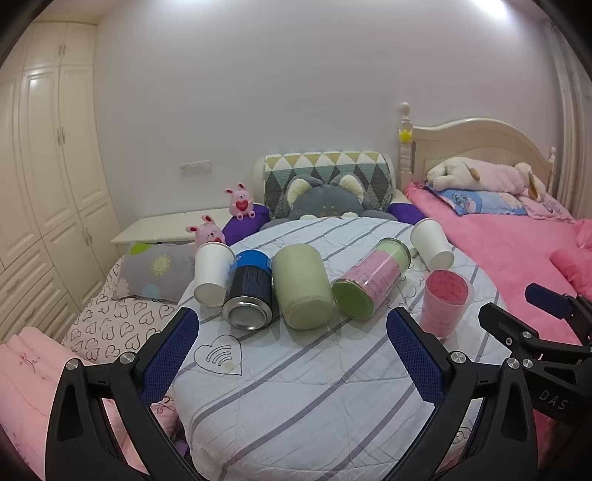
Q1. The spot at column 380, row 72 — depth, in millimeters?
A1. About 922 mm

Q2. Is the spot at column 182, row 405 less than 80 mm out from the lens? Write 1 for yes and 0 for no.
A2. 0

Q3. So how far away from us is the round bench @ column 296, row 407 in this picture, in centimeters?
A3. About 18.3 cm

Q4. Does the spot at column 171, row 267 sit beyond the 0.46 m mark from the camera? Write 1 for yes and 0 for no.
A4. 1

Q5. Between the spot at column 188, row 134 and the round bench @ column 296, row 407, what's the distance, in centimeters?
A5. About 146.5 cm

